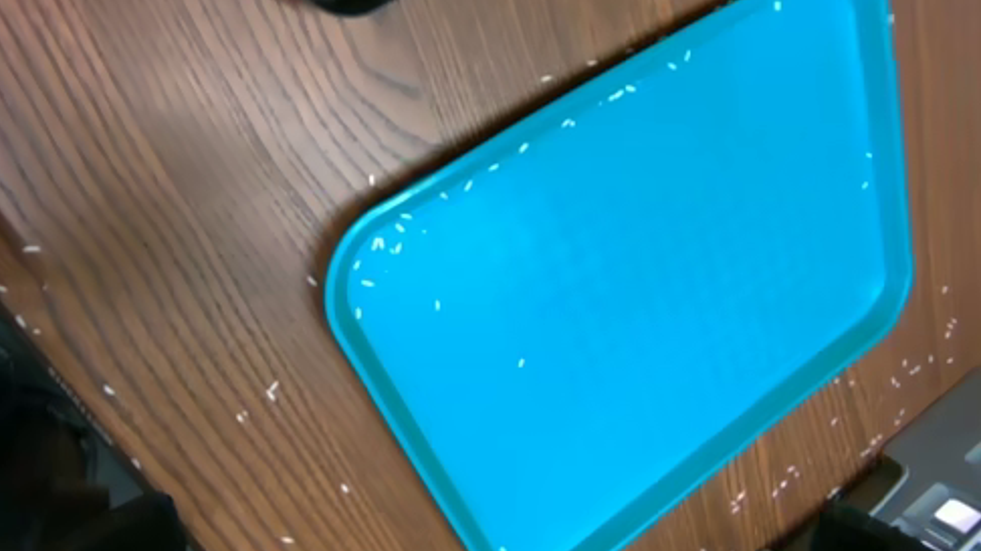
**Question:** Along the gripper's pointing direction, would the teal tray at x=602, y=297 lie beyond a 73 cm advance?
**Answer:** no

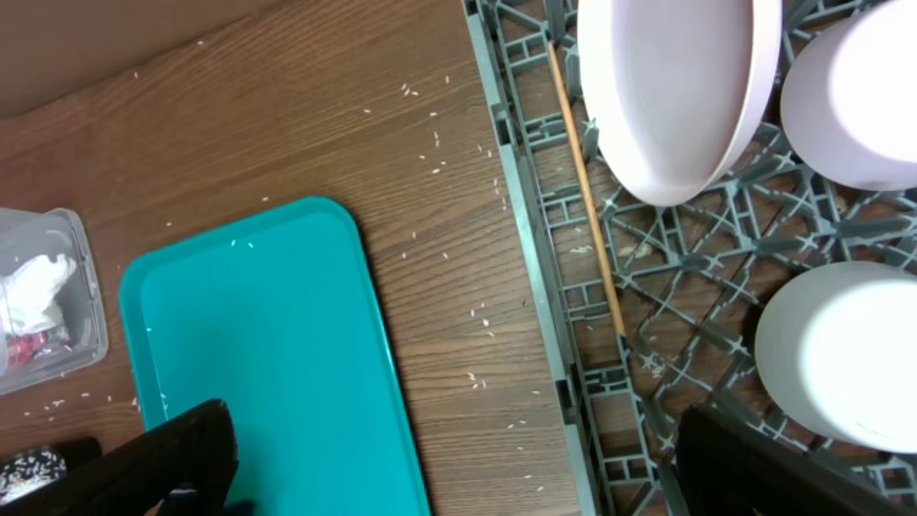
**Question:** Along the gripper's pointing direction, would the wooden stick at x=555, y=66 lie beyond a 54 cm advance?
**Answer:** no

